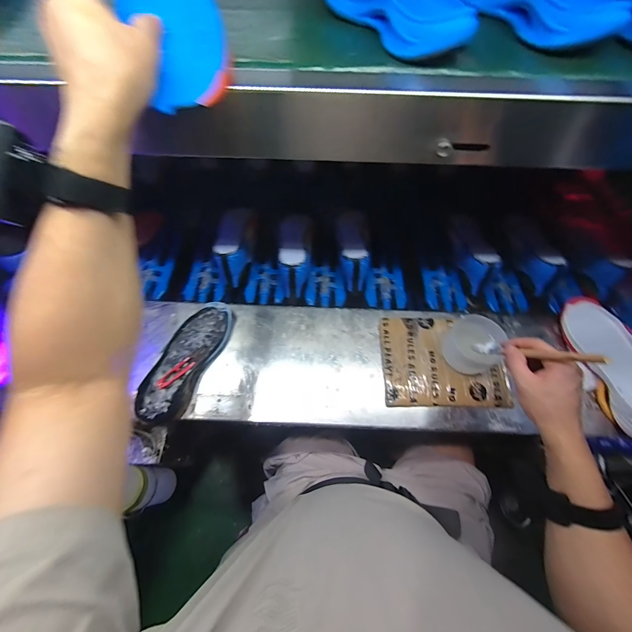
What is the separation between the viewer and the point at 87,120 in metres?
0.22

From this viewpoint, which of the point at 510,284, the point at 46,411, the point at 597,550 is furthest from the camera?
the point at 510,284

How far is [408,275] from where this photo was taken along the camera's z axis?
2.595ft

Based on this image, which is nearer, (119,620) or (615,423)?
(119,620)

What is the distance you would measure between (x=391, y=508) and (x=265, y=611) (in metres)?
0.21

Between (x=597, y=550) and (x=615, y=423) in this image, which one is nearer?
(x=597, y=550)

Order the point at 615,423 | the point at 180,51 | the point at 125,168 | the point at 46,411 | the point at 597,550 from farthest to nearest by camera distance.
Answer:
the point at 615,423, the point at 597,550, the point at 180,51, the point at 125,168, the point at 46,411

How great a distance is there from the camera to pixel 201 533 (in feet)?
3.41

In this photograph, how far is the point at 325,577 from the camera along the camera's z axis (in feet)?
0.78

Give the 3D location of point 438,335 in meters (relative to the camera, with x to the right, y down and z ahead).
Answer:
(0.248, 0.040, 0.582)

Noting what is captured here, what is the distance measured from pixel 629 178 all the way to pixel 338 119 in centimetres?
73.0

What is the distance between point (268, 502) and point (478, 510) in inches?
16.05

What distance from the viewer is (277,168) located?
0.79 meters

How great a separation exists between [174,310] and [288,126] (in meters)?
0.54

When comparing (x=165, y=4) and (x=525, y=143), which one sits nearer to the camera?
(x=165, y=4)

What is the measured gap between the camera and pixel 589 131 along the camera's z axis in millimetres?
695

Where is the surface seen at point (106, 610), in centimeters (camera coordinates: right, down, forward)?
(-12.1, 16.9, 16.5)

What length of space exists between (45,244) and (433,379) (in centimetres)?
56.0

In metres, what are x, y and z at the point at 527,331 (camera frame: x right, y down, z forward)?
(0.447, 0.033, 0.605)

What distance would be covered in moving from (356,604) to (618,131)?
102.3 cm

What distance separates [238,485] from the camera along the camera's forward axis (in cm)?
116.0

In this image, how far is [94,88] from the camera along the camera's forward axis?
216 mm

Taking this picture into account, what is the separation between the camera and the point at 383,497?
0.39m
